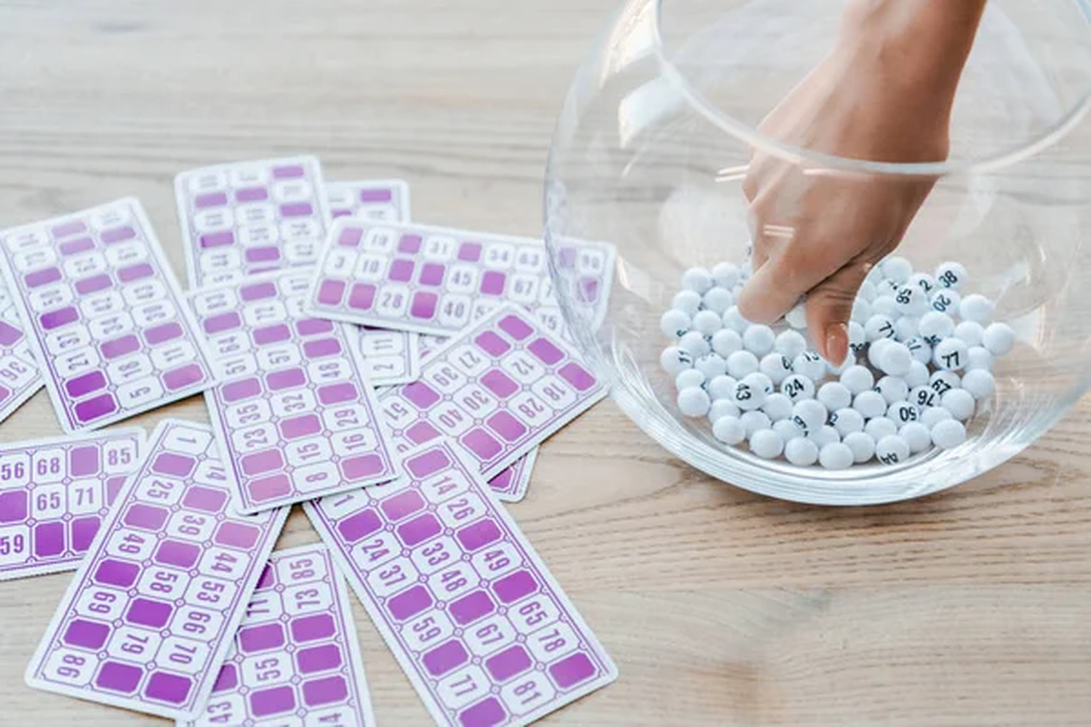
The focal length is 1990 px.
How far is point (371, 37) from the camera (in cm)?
99.1
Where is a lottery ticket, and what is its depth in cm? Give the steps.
Pixel: (446, 277)
Endpoints: (315, 273), (610, 280)
Size in pixels = √((610 - 315)² + (280 - 273)²) = 295 px
Real size ≈ 13.0 cm
Depth = focal length · real size / size in pixels = 1990 · 13.0 / 295 = 87.7 cm
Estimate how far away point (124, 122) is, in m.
0.94
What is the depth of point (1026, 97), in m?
0.80
